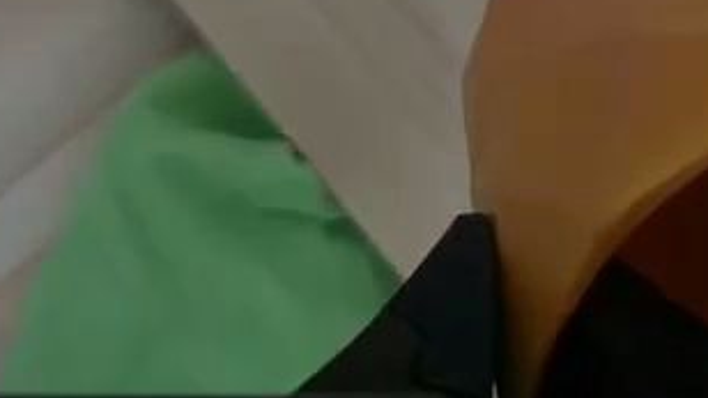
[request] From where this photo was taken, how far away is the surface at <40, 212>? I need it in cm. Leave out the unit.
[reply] 30.3
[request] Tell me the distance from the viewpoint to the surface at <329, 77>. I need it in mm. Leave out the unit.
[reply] 275
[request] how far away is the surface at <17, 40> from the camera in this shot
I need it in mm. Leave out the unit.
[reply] 293
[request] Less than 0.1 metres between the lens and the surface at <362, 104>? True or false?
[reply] false
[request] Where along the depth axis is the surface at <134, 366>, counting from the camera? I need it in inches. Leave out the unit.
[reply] 11.7
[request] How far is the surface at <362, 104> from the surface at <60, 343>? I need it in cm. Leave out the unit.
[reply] 14.1
